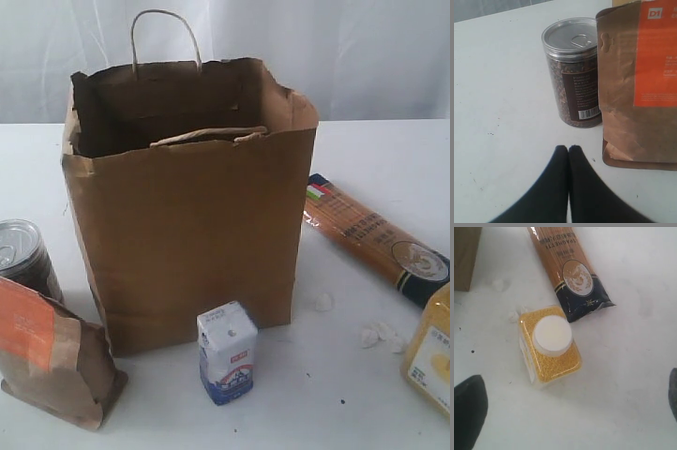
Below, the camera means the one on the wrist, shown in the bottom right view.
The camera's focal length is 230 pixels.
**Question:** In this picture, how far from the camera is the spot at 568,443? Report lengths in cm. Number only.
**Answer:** 34.7

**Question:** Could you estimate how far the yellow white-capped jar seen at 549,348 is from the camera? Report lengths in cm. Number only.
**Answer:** 22.3

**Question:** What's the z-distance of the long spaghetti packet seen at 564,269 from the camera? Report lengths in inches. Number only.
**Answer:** 15.8

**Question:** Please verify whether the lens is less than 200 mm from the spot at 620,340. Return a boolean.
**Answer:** False

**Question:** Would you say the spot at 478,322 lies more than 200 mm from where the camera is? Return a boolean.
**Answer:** True

